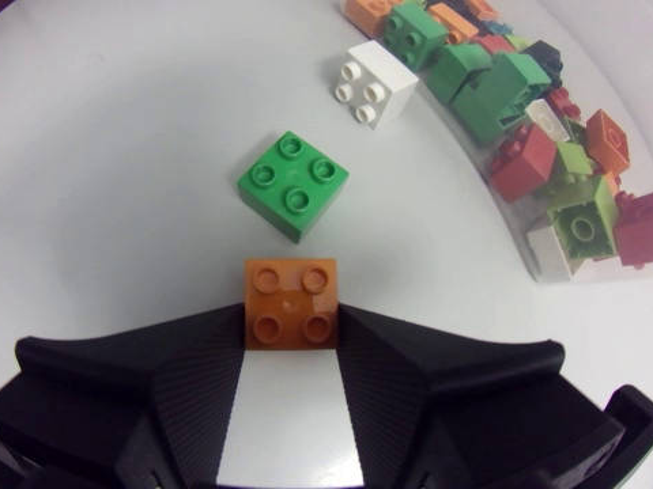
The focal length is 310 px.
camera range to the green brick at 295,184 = 115 millimetres
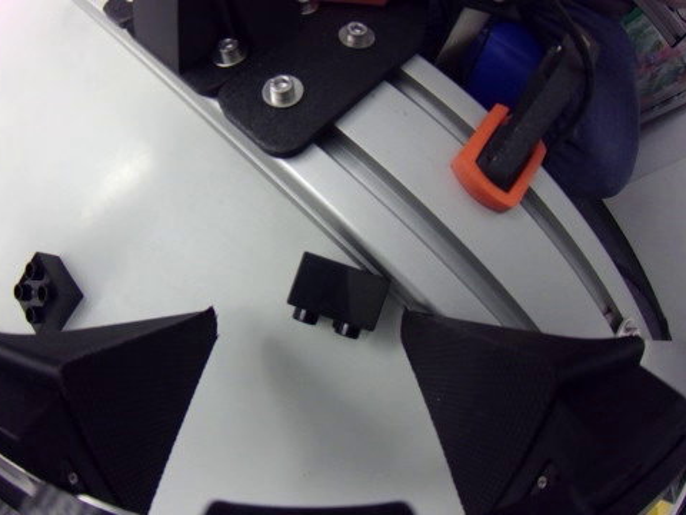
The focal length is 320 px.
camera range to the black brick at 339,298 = 112 millimetres
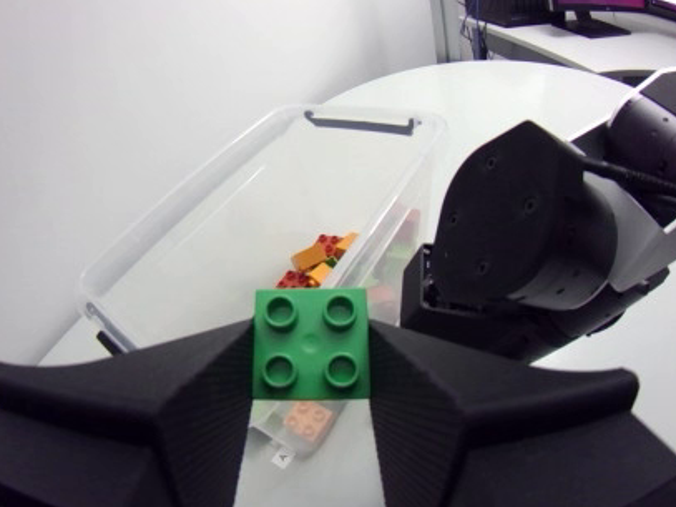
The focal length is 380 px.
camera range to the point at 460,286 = 150 millimetres
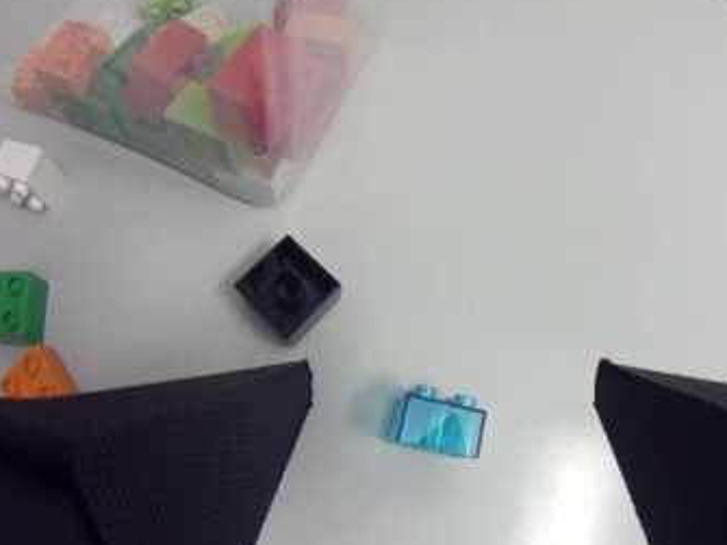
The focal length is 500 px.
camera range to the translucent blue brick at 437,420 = 176 millimetres
